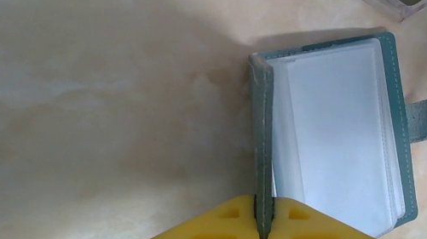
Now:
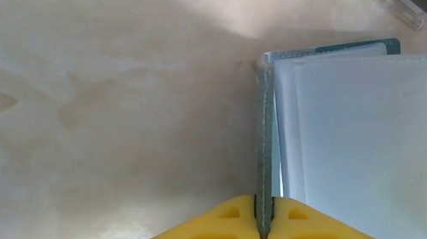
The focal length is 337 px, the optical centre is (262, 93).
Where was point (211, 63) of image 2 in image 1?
[161, 77]
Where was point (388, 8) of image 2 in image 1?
[363, 1]
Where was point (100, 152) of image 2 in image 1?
[39, 184]
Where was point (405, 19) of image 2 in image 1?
[383, 12]
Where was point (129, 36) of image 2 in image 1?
[64, 56]
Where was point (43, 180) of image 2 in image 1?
out of view
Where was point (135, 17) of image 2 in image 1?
[69, 34]
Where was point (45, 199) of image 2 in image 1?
out of view
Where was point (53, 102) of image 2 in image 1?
out of view
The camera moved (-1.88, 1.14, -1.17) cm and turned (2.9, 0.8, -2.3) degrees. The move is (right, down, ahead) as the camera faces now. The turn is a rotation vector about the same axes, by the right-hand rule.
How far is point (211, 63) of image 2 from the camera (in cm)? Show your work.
Match in image 1: (161, 77)
Lens distortion: small
Corrected for the turn = (161, 77) rotated by (-2.9, -0.8, 2.3) degrees = (156, 90)
Shift in x = 156 − 211 = -55 px
Pixels from centre = 156 − 262 = -106 px
Depth = (focal length × move right − pixels from centre × move ahead) ÷ shift = (337 × (-1.88) − (-106) × (-1.17)) ÷ (-55) = (-633.56 − 124.02) ÷ (-55) = -757.58 ÷ (-55) = 13.8 cm
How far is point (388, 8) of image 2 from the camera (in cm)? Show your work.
Match in image 1: (363, 1)
Lens distortion: small
Corrected for the turn = (363, 1) rotated by (-2.9, -0.8, 2.3) degrees = (360, 23)
Shift in x = 360 − 388 = -28 px
Pixels from centre = 360 − 262 = 98 px
Depth = (focal length × move right − pixels from centre × move ahead) ÷ shift = (337 × (-1.88) − 98 × (-1.17)) ÷ (-28) = (-633.56 − (-114.66)) ÷ (-28) = -518.9 ÷ (-28) = 18.5 cm
